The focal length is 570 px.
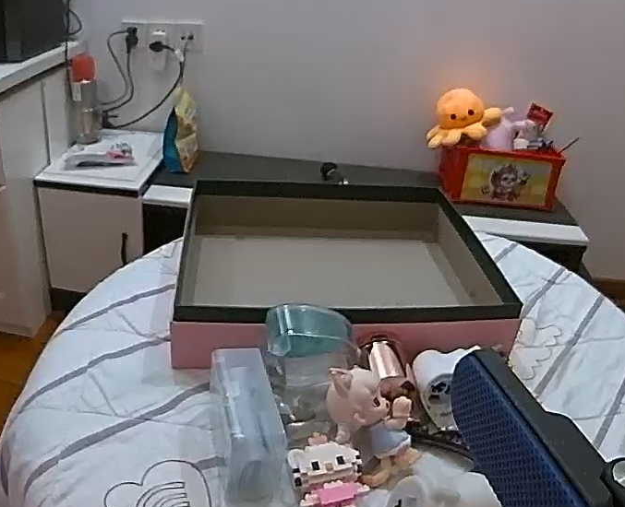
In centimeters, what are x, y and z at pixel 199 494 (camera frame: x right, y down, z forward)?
(-6.3, 15.0, 32.4)

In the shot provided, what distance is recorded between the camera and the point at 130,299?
1.612 ft

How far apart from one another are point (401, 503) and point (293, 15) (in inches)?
56.61

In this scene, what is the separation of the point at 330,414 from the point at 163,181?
1.206 meters

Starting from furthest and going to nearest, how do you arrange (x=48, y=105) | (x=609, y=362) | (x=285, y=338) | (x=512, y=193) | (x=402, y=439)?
(x=512, y=193)
(x=48, y=105)
(x=609, y=362)
(x=285, y=338)
(x=402, y=439)

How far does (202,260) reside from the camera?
560 mm

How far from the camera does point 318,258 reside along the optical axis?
23.19 inches

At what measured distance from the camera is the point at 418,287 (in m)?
0.559

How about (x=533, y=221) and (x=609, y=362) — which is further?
(x=533, y=221)

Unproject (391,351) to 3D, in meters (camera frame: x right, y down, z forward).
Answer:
(0.060, 0.073, 0.420)

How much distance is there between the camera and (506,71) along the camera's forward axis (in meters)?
1.550

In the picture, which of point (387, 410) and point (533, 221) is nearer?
point (387, 410)

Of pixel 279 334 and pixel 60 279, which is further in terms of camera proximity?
pixel 60 279

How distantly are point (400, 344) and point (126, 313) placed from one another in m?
0.232

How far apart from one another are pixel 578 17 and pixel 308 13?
81.5cm

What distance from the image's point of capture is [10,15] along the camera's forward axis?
1.187 m

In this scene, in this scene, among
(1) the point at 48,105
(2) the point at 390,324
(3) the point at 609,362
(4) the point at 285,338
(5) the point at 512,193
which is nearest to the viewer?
(4) the point at 285,338

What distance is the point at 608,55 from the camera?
1506mm

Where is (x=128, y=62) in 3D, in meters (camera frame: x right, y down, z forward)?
(-0.535, -0.565, 1.550)

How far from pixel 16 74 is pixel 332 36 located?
863 mm

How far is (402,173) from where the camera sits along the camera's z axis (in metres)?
1.655

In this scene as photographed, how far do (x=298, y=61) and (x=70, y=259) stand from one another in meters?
0.854

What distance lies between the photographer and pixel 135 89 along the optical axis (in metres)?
1.591
